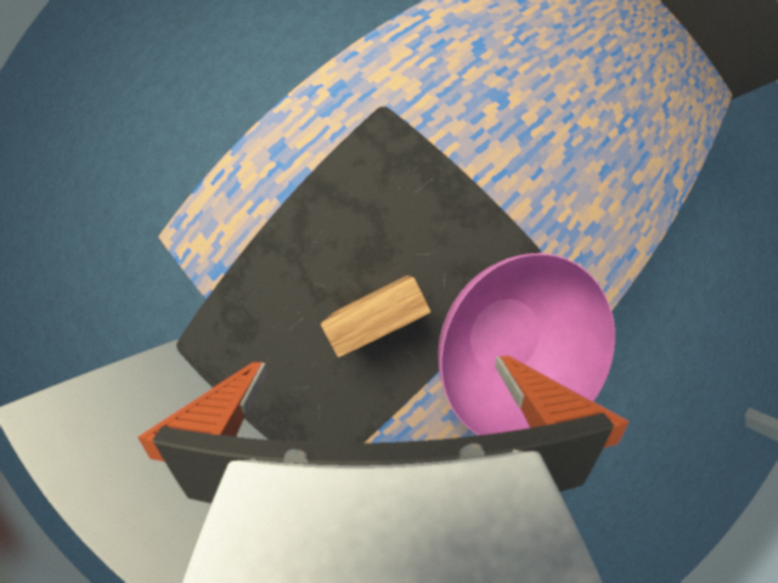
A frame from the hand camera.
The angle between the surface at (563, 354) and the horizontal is 48°.
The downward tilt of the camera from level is 86°.
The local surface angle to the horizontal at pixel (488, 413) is 62°.
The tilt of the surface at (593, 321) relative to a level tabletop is 74°.
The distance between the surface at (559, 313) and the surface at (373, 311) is 9.2 inches.
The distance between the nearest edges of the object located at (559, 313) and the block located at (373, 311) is 0.7 inches.
